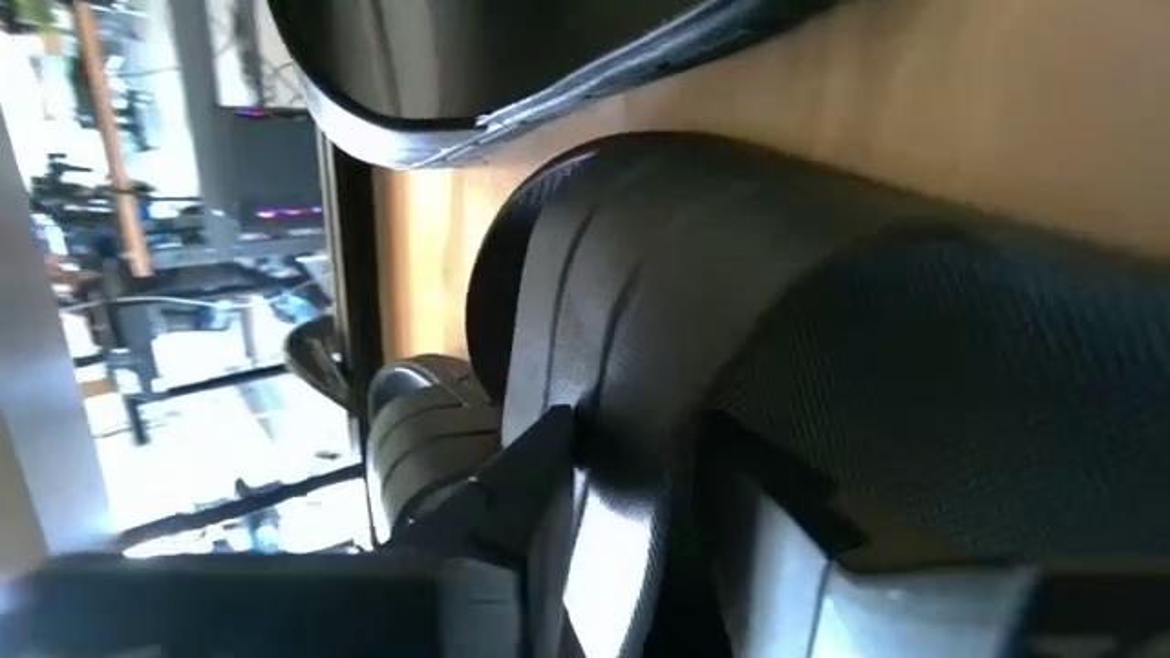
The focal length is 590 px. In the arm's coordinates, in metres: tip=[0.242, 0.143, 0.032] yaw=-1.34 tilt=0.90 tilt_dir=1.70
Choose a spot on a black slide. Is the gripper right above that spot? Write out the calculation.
Black slide: at (768, 403)
Spot straight below the gripper: (643, 437)
Error right in the picture ≈ 0.015 m
Error up in the picture ≈ 0.007 m
Picture right, in the arm's axes = (cos(yaw), sin(yaw)) = (cos(-1.34), sin(-1.34)) = (0.229, -0.973)
Picture up, in the arm's axes = (-sin(yaw), cos(yaw)) = (0.973, 0.229)
Move = error right · picture right + error up · picture up = 0.015 · (0.229, -0.973) + 0.007 · (0.973, 0.229) = (0.010, -0.013) m
Goal = tip + move = (0.242, 0.143) + (0.010, -0.013) = (0.252, 0.130) m
Length of the move = √(0.010² + (-0.013)²) = 0.016 m
Lined up (within 0.02 m)? 0.016 < 0.02, so yes
